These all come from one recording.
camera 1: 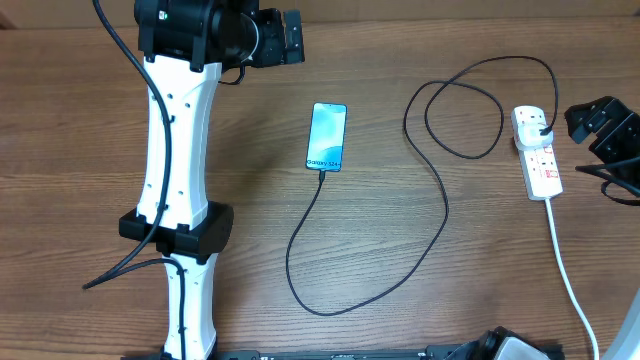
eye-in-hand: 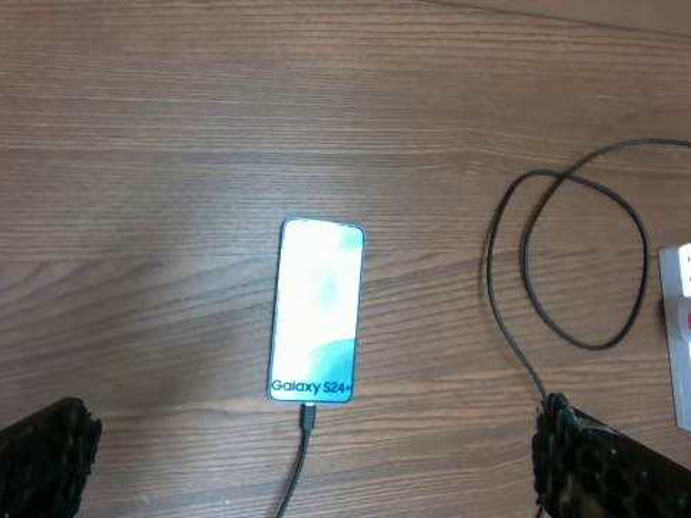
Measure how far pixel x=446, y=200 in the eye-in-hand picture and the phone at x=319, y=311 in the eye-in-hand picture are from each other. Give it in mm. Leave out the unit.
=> 172
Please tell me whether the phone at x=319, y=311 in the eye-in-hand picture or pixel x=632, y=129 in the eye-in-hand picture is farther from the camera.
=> pixel x=632, y=129 in the eye-in-hand picture
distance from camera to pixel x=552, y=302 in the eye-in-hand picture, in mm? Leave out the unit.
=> 502
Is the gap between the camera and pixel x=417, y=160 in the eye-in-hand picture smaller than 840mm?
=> Yes.
